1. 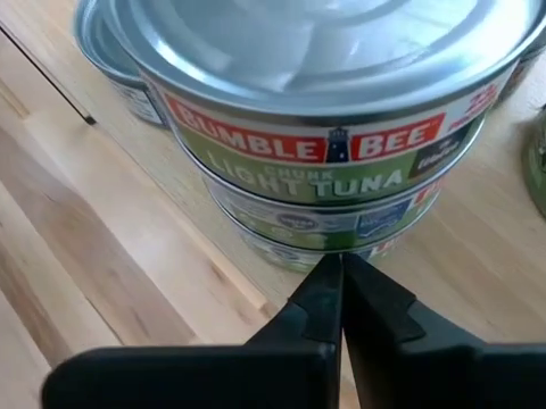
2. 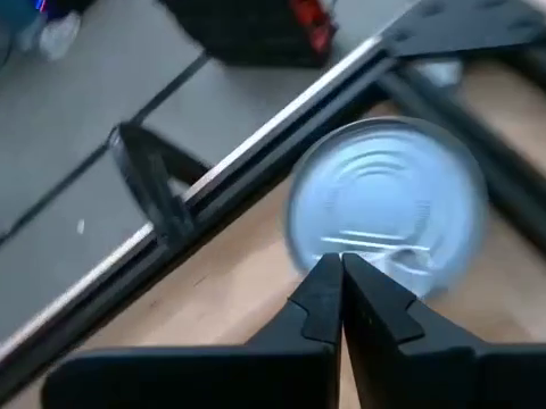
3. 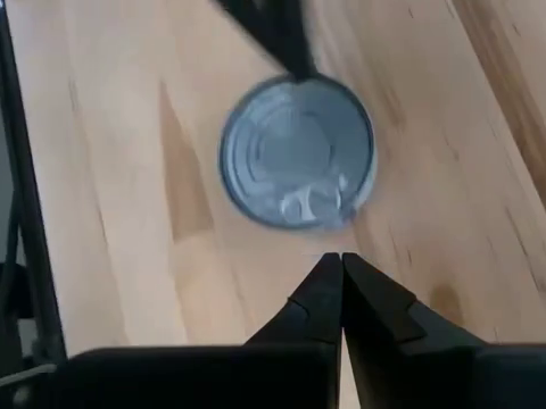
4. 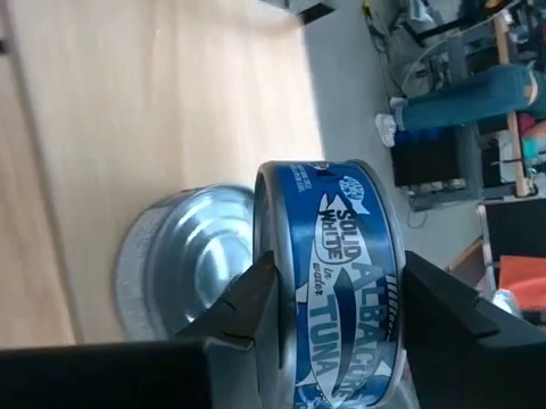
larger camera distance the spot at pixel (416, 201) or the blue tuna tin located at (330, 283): The spot at pixel (416, 201).
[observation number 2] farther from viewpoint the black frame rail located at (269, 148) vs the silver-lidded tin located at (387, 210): The black frame rail.
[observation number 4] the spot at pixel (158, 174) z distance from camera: 19 cm.
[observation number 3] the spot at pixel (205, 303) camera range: 24 cm.
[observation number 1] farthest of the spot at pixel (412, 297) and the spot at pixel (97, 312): The spot at pixel (97, 312).
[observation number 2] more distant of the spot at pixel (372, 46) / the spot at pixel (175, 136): The spot at pixel (175, 136).
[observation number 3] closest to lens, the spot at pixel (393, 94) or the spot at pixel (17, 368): The spot at pixel (393, 94).
